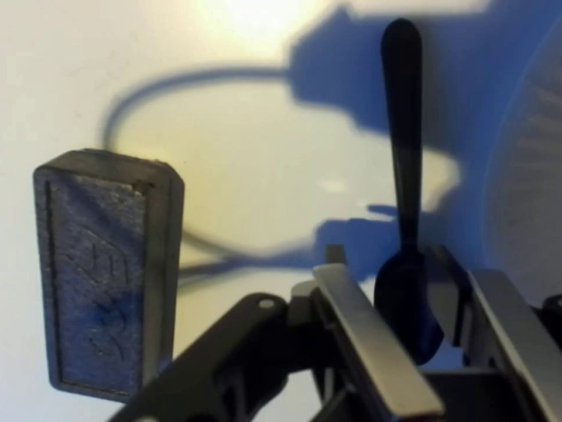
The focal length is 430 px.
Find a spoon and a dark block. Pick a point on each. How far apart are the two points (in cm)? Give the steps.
Spoon: at (405, 118), depth ≈ 17.3 cm
Dark block: at (102, 275), depth ≈ 19.1 cm
Gap in the image plane ≈ 14.7 cm
Depth gap = 19.1 - 17.3 = 1.8 cm
Straight-line distance = √(gap in the image plane² + depth gap²) = √(14.7² + 1.8²) = 14.8 cm
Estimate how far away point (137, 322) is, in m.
0.199
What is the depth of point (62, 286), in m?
0.196
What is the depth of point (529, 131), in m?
0.170
